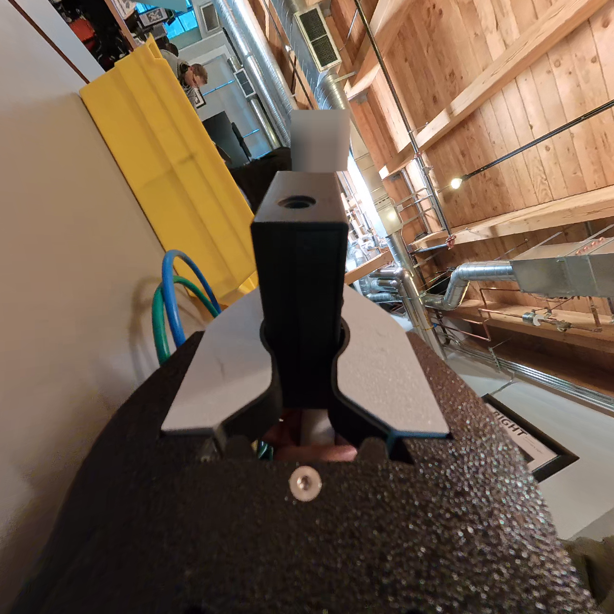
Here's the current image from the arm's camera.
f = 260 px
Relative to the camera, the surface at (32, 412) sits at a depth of 8 cm.
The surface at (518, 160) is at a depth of 250 cm.
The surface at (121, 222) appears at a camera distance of 22 cm.
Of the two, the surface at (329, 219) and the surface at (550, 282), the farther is the surface at (550, 282).
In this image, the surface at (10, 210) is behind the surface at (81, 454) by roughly 3 cm.
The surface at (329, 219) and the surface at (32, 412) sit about 11 cm from each other.
